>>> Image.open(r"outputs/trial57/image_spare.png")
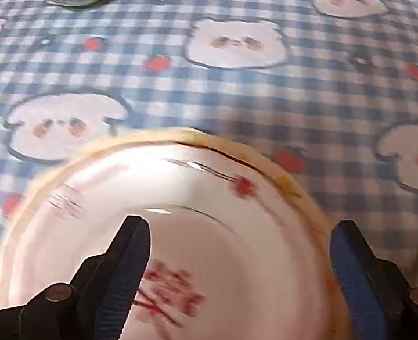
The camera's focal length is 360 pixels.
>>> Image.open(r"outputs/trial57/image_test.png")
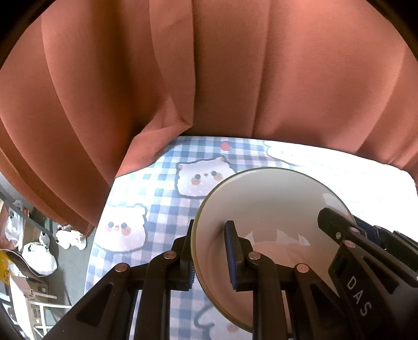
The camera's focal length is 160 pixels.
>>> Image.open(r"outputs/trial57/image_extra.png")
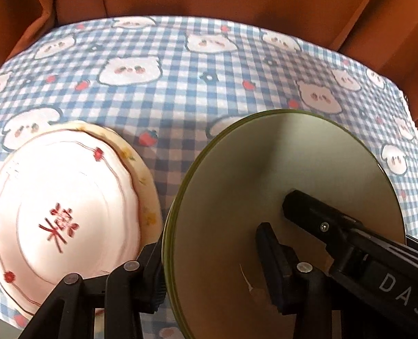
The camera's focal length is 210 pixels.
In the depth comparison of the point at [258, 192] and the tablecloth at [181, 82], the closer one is the point at [258, 192].
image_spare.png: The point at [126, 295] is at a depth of 0.100 metres.
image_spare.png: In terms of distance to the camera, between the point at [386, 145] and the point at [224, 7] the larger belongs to the point at [224, 7].
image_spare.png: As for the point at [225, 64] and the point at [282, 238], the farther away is the point at [225, 64].
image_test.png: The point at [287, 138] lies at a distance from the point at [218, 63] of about 0.225 metres.
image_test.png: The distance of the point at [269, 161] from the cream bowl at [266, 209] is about 0.175 metres.
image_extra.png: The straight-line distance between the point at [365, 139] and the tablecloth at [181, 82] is 0.350 metres.
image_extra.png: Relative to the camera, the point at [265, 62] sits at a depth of 0.356 metres.
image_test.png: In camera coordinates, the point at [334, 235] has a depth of 0.097 metres.
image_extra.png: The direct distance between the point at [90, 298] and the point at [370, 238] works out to 0.112 metres.
